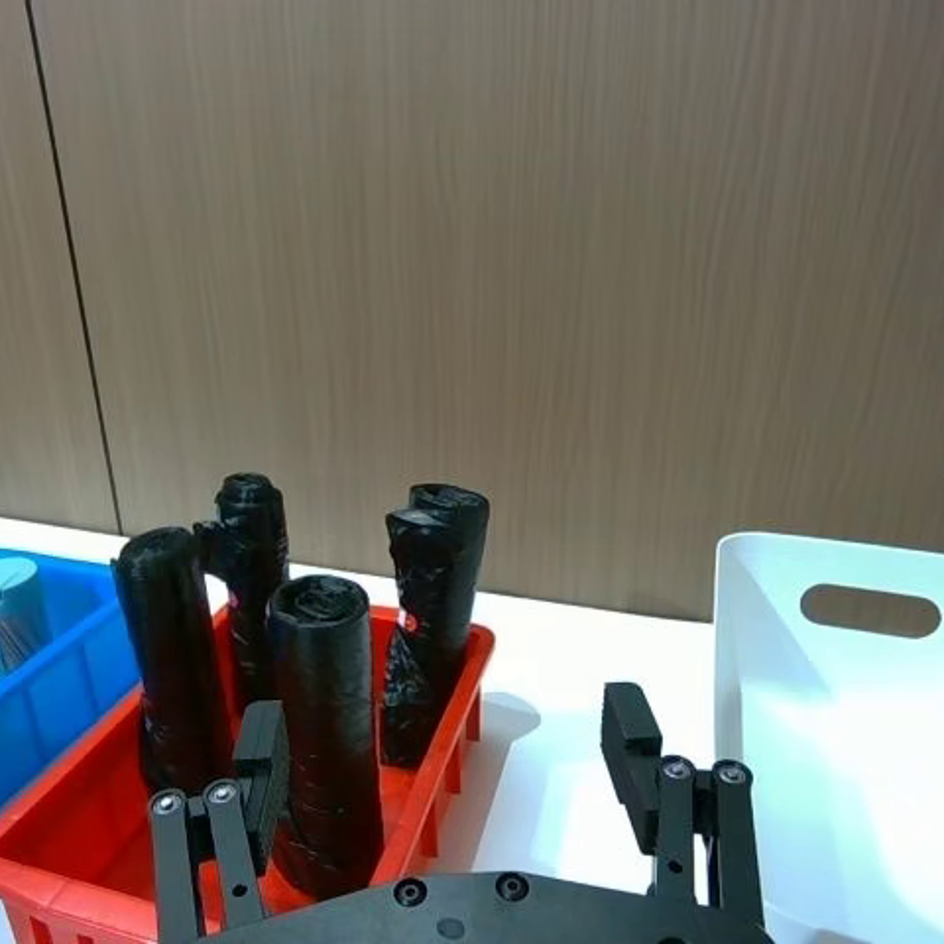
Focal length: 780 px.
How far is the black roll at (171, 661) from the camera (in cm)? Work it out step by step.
Actual span ≈ 3.7 cm
Edge pixels: (140, 666), (216, 655)
Span in pixels = sqrt((216 - 140)^2 + (666 - 655)^2) = 77 px
Distance = focal length * actual span / span in pixels = 780 * 3.7 / 77 = 37.5 cm
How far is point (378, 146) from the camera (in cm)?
56.2
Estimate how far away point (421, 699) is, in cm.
44.6
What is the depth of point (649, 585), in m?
0.616
